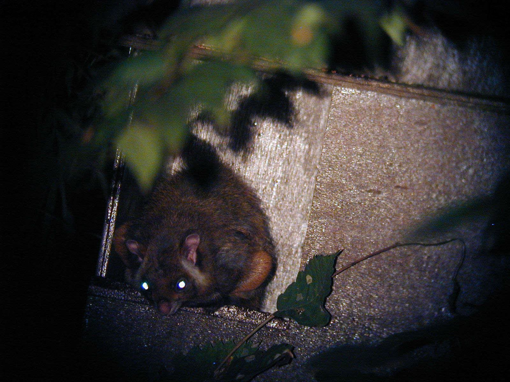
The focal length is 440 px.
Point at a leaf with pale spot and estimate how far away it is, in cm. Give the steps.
Pixel: (309, 293)
Edge pixels: (295, 320), (340, 251)
Size in pixels = √((340 − 295)² + (320 − 251)²) = 82 px
Physical size ≈ 8.5 cm
Depth = focal length × physical size / size in pixels = 440 × 8.5 / 82 = 45.6 cm
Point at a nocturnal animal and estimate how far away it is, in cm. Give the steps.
Pixel: (199, 239)
Edge pixels: (188, 306), (213, 149)
Size in pixels = √((213 − 188)² + (306 − 149)²) = 159 px
Physical size ≈ 17.9 cm
Depth = focal length × physical size / size in pixels = 440 × 17.9 / 159 = 49.5 cm
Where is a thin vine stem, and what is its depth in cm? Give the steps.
Pixel: (338, 272)
Edge pixels: (214, 371), (461, 239)
Size in pixels = √((461 − 214)² + (371 − 239)²) = 280 px
Physical size ≈ 29.4 cm
Depth = focal length × physical size / size in pixels = 440 × 29.4 / 280 = 46.2 cm
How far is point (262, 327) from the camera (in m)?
0.48
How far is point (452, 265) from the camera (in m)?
0.47
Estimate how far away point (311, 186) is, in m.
0.46
